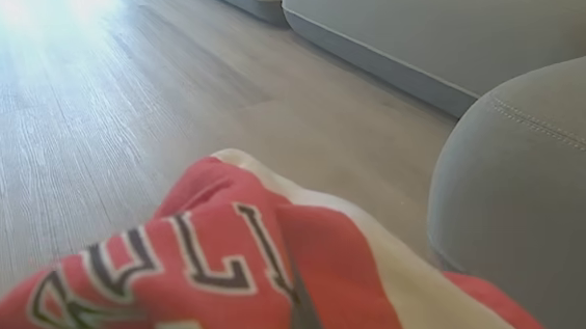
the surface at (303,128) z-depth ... 122.6 centimeters
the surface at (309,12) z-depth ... 158.9 centimeters
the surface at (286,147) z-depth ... 115.1 centimeters
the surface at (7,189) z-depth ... 102.2 centimeters
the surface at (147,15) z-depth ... 208.6 centimeters
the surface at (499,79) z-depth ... 106.9 centimeters
